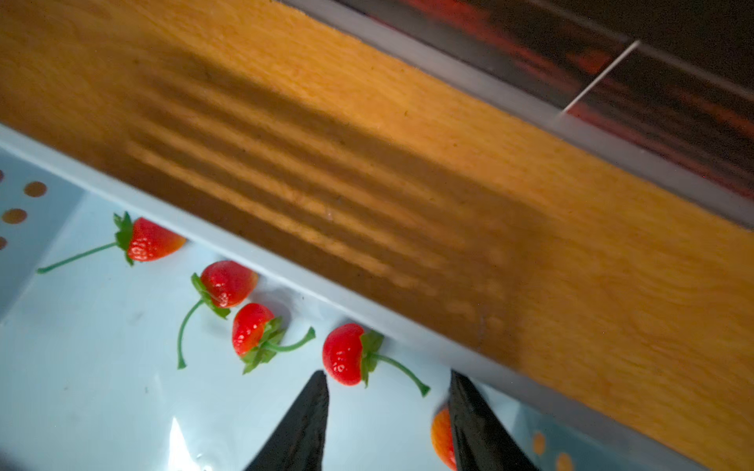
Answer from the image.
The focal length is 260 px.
fingertip advance needed to reach the red strawberry at (x=257, y=332) (cm)	4
